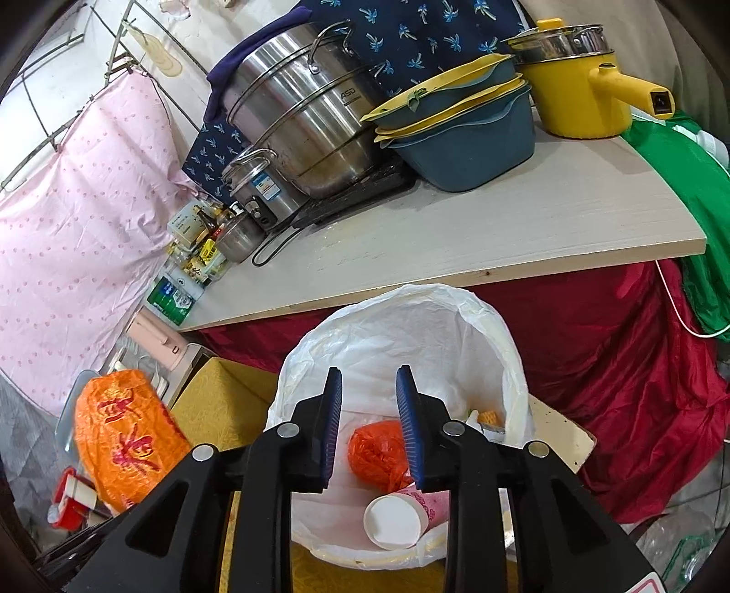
Which one's further back, the paper cup @ (395, 520) or the pale bench @ (502, 224)? The pale bench
The pale bench @ (502, 224) to the crumpled red-orange bag @ (374, 452), how far (inches)? 11.3 in
Which has the larger depth value, the crumpled red-orange bag @ (374, 452) or the point at (502, 251)? The crumpled red-orange bag @ (374, 452)
Of the point at (203, 249) and the point at (260, 79), is the latter farther from the camera? (Y/N) N
Verify: the point at (361, 84) has smaller depth from the camera than the point at (561, 157). (Y/N) N
